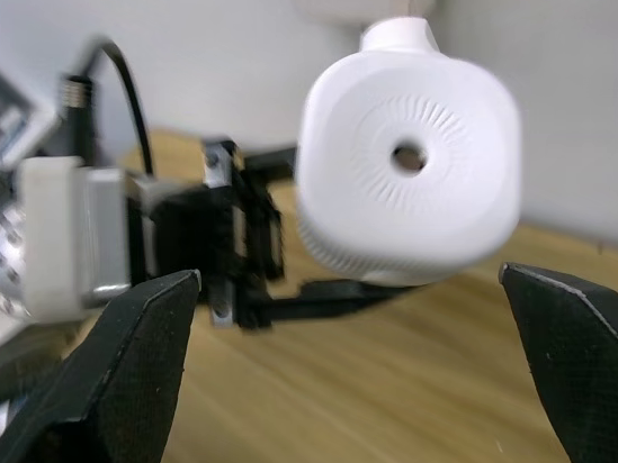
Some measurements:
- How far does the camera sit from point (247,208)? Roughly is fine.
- 18 cm
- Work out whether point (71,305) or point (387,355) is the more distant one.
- Point (387,355)
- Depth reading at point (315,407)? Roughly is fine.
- 31 cm
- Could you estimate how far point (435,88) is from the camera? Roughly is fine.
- 11 cm
